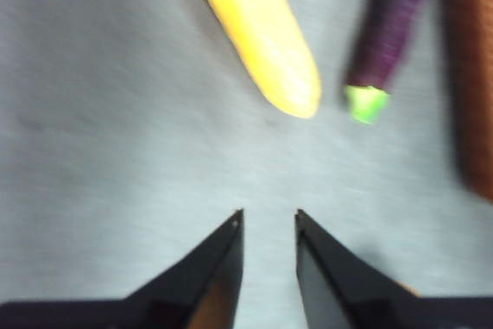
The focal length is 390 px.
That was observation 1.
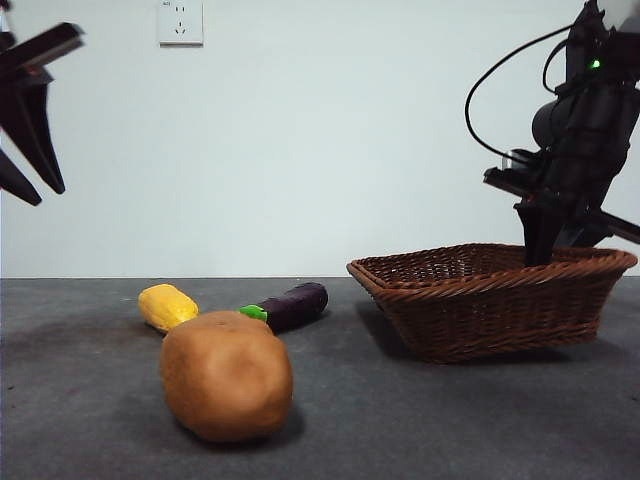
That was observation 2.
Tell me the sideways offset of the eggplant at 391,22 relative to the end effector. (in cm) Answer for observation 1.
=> 9.4 cm right.
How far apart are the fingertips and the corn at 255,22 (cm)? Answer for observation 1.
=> Approx. 15.3 cm.
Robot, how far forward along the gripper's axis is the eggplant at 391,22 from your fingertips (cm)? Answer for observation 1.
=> Approx. 20.2 cm.
